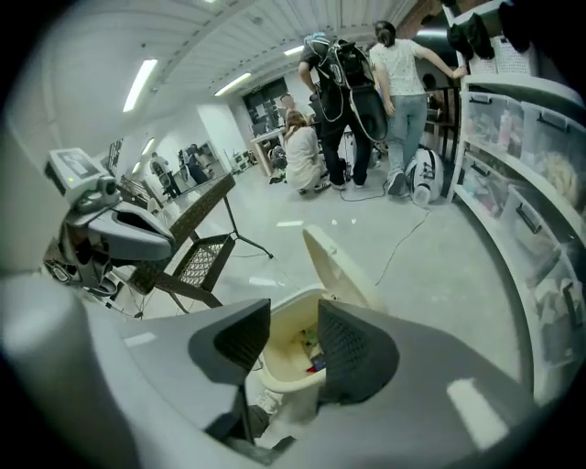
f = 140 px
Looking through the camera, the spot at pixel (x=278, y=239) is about 114.6 cm away.
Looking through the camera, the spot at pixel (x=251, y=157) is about 417.6 cm away.
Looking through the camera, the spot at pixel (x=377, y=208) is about 105.7 cm away.
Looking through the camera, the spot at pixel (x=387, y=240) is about 81.2 cm away.
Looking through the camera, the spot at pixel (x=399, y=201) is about 102.7 cm away.
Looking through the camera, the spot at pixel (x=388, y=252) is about 74.8 cm away.
